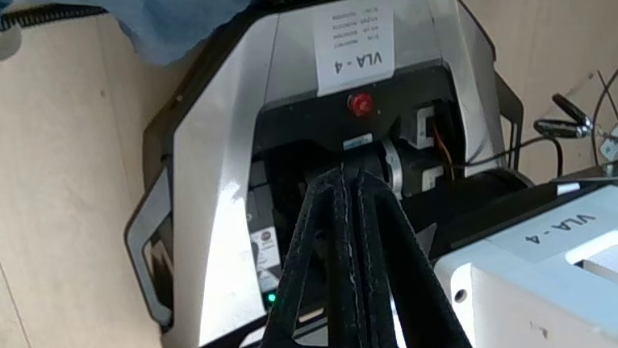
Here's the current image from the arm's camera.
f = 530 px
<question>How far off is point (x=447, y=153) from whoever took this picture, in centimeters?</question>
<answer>roughly 77.3 centimeters</answer>
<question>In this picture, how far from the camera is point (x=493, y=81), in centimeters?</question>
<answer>roughly 71.9 centimeters</answer>
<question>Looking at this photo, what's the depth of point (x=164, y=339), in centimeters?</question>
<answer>roughly 66.9 centimeters</answer>
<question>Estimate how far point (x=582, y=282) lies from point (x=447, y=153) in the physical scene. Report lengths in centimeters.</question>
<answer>roughly 45.8 centimeters</answer>
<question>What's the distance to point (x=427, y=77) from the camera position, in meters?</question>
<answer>roughly 0.662 meters</answer>
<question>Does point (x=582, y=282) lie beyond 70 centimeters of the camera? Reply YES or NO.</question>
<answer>NO</answer>
